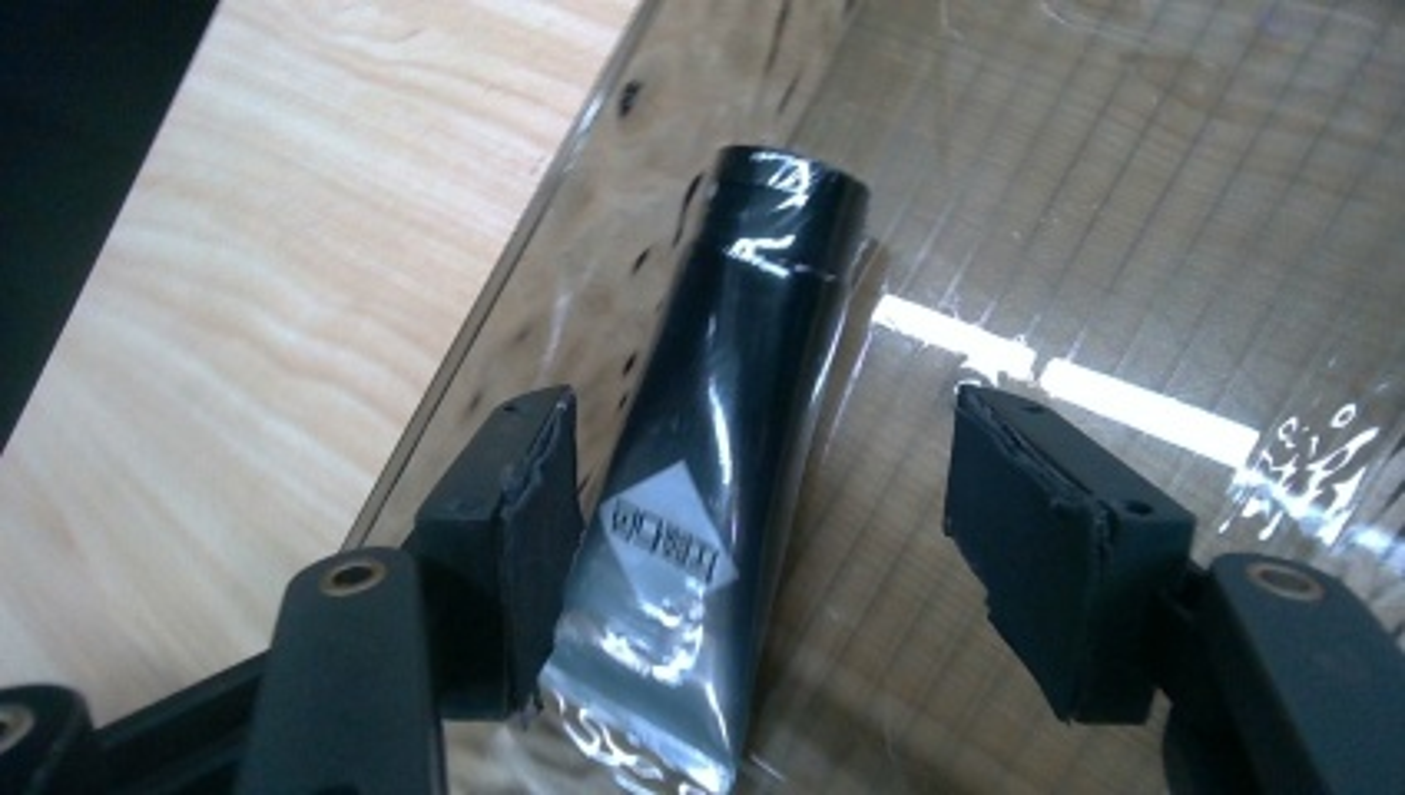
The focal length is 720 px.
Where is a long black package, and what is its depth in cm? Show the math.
Position in the image: (661, 631)
Endpoints: (636, 740), (784, 152)
Apparent size = sqrt((784 - 636)**2 + (740 - 152)**2) = 606 px
Real size ~ 13.9 cm
Distance = focal length * real size / apparent size = 720 * 13.9 / 606 = 16.5 cm
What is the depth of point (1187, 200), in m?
0.160
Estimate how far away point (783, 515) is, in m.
0.161
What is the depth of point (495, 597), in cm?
7.1
